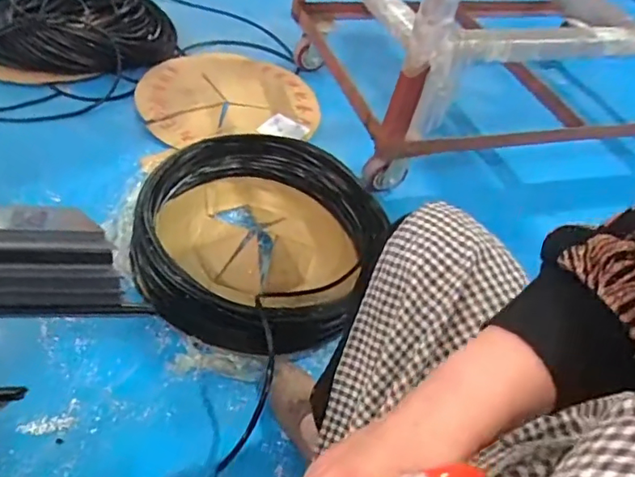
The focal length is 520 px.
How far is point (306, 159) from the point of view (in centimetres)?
112.3

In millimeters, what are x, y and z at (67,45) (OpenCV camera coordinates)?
(-627, -484, 1254)

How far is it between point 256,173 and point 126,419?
0.586 m

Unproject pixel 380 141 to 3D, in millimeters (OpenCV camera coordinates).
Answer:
(123, -195, 1078)

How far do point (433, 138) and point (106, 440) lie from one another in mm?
813

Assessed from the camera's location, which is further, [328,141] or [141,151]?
[328,141]

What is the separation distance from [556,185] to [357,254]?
60.1cm

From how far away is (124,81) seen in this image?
51.69 inches

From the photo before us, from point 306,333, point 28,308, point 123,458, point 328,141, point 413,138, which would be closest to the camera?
point 28,308

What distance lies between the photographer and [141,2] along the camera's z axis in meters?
1.464

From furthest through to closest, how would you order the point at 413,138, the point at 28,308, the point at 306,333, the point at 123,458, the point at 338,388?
the point at 413,138 → the point at 306,333 → the point at 123,458 → the point at 338,388 → the point at 28,308

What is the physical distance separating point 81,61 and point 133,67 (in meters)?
0.130

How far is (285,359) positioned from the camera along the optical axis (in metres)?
0.884

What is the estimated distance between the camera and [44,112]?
1.217 m

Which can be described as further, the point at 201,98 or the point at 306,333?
the point at 201,98

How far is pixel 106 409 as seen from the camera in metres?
0.764

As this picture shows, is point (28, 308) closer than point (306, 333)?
Yes

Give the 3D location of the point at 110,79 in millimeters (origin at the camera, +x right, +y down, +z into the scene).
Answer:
(-516, -395, 1256)

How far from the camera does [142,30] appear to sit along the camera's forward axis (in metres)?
1.363

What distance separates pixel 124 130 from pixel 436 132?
68.2 cm

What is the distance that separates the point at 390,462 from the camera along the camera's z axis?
0.874 feet

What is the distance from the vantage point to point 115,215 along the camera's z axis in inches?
40.33

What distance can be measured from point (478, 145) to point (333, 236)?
36.5 centimetres
